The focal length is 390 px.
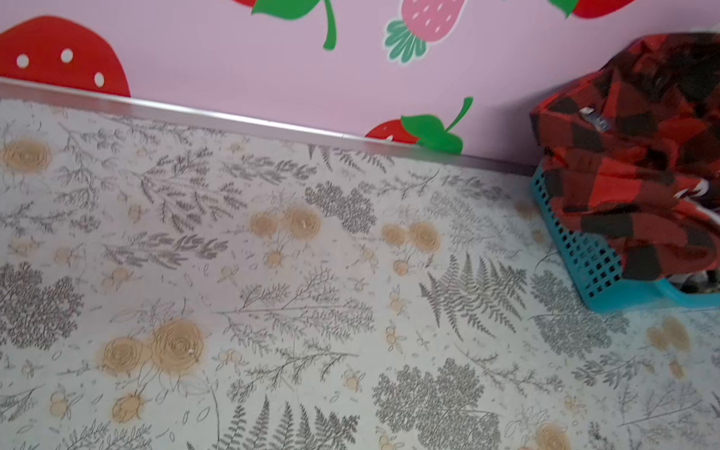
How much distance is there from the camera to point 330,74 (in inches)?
17.81

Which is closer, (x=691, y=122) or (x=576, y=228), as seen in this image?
(x=576, y=228)

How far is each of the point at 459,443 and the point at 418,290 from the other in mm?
142

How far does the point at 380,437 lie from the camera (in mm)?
317

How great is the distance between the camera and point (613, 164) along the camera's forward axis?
43.8cm

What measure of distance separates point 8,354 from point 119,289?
8.4 cm

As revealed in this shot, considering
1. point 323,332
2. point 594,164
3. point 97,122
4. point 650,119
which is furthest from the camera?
point 650,119

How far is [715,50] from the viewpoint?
491 millimetres

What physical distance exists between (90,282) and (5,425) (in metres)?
0.11

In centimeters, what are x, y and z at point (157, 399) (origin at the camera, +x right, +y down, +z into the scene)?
(-15.5, 12.5, 27.4)

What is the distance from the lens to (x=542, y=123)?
0.47m

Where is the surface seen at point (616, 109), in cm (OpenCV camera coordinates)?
(29.7, -12.2, 50.3)

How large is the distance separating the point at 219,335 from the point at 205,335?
0.039 feet

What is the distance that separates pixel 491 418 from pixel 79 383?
35.3 cm

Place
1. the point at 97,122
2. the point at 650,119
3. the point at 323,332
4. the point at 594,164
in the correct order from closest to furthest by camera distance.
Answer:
the point at 323,332, the point at 97,122, the point at 594,164, the point at 650,119

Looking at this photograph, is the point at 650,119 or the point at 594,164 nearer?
the point at 594,164

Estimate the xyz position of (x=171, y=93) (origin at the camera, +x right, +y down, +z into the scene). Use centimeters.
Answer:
(-20.9, -13.3, 43.3)

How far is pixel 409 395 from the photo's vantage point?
1.140ft

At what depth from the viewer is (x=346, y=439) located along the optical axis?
307mm

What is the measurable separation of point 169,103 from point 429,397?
398 millimetres

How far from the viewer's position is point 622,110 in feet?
1.65

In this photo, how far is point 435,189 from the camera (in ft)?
1.67

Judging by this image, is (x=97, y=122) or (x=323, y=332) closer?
(x=323, y=332)
